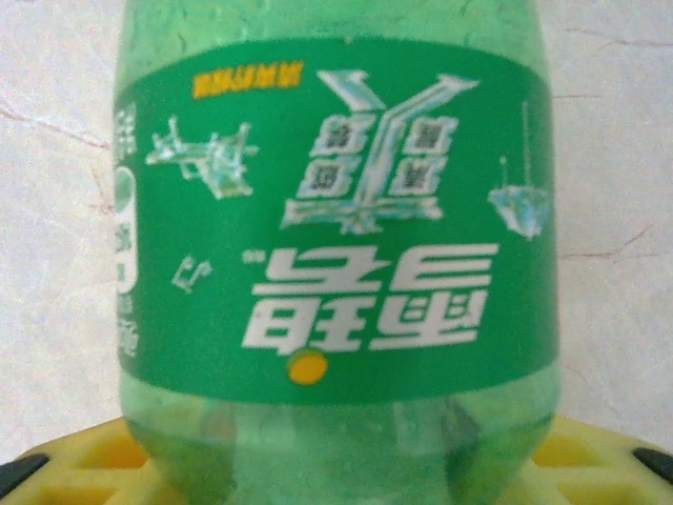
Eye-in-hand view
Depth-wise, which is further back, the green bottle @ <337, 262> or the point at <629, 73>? The point at <629, 73>.
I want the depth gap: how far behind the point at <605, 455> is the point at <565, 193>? 1.1 inches.
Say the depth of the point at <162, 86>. 2.2 inches.
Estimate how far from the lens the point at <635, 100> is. 3.5 inches.
